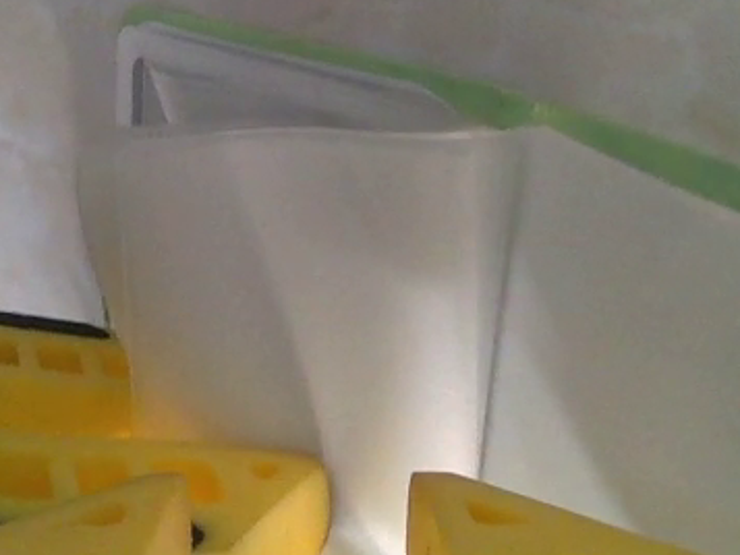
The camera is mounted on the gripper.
Which has the lower depth value, the spot at [363, 344] or the spot at [705, 94]?
A) the spot at [705, 94] B) the spot at [363, 344]
Answer: A
Which has the lower depth value, the spot at [243, 367] or the spot at [226, 477]?
A) the spot at [243, 367] B) the spot at [226, 477]
Answer: B
Which has the lower depth value, the spot at [343, 245] or the spot at [255, 539]?
A) the spot at [255, 539] B) the spot at [343, 245]
Answer: A
What's the spatial distance between the spot at [585, 108] and the spot at [705, 94]?
A) 1.5 cm B) 2.7 cm
Answer: A
What's the depth of the spot at [585, 108] in this frame?
A) 11.2 cm B) 6.3 cm C) 19.9 cm D) 35.6 cm
Answer: A
Let me check the distance from the spot at [255, 539] to the spot at [343, 245].
A) 2.3 cm B) 9.0 cm C) 4.5 cm
Answer: C
